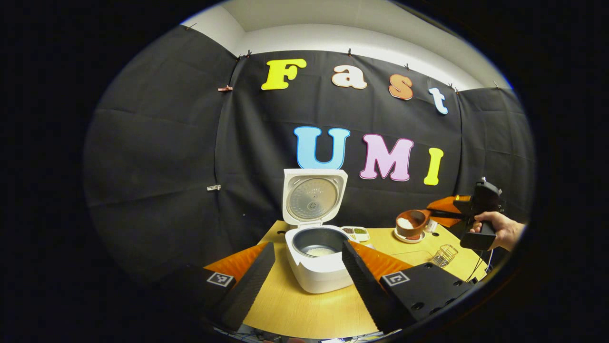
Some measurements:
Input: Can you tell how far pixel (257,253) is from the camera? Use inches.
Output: 4.5
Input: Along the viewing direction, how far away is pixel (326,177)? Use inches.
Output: 20.6
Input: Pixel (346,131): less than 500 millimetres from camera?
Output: No.
